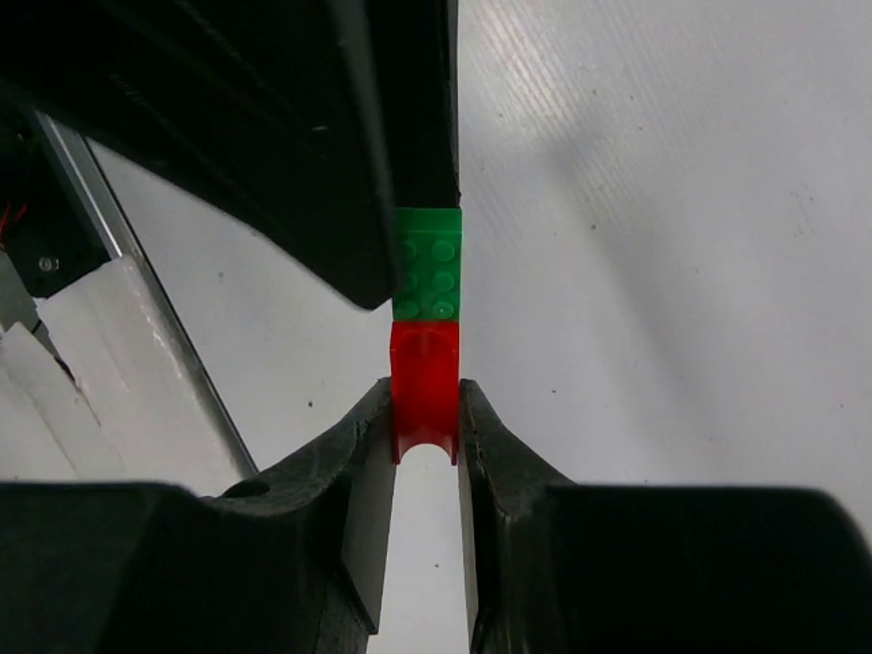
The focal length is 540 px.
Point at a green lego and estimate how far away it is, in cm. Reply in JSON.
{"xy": [428, 296], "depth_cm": 11.9}
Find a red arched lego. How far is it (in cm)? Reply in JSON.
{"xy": [425, 348], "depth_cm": 12.2}
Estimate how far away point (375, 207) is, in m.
0.092
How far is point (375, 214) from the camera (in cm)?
9.3
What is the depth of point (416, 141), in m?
0.121
